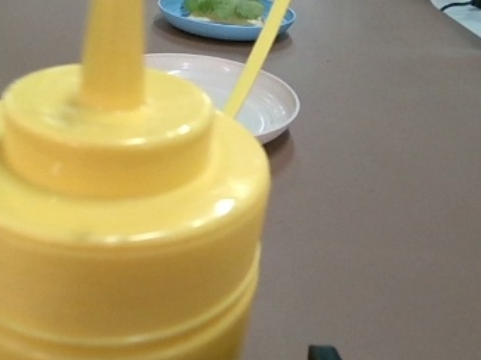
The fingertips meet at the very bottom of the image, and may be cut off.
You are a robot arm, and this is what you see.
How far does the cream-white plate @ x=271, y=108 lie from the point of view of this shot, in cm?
51.3 cm
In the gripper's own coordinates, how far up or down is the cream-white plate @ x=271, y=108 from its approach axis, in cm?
6.7 cm up
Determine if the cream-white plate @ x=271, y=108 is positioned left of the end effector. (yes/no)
no
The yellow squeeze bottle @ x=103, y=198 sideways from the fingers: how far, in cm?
0.4 cm to the left
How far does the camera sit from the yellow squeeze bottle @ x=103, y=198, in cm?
9.1 cm
